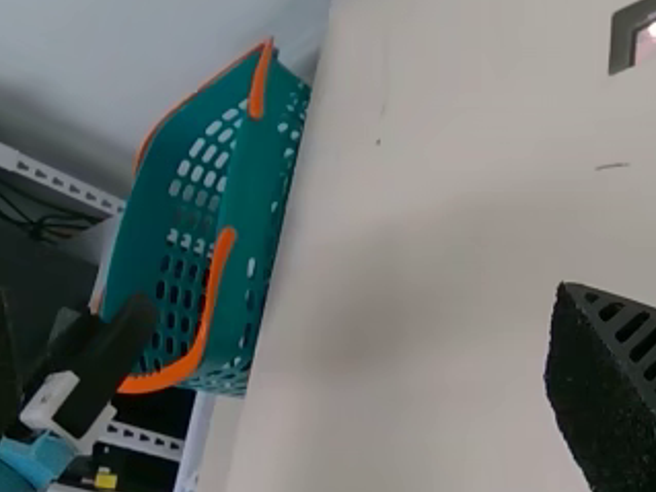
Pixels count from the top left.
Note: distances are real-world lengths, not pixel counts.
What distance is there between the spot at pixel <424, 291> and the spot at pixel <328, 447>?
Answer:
~14.6 centimeters.
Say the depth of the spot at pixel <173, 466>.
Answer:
~156.3 centimeters.
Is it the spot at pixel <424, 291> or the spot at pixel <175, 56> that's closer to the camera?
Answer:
The spot at pixel <424, 291>.
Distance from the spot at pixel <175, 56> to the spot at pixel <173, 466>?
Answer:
~80.6 centimeters.
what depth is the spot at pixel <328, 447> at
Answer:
~62.8 centimeters.
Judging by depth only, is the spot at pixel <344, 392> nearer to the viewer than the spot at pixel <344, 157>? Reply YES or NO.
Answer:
YES.
